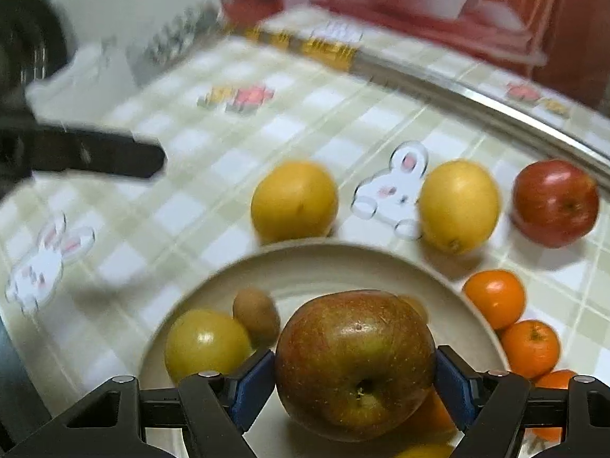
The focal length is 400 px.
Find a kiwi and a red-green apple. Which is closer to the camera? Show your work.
Kiwi: pixel (257, 316), depth ≈ 20.2 cm
Red-green apple: pixel (354, 363), depth ≈ 12.1 cm
Depths: 12.1 < 20.2
Answer: red-green apple
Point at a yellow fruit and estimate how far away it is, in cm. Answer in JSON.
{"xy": [206, 345], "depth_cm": 17.2}
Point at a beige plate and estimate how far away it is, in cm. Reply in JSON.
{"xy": [315, 263], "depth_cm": 23.4}
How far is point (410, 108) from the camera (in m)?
0.361
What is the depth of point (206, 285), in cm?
21.3
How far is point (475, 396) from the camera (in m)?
0.102
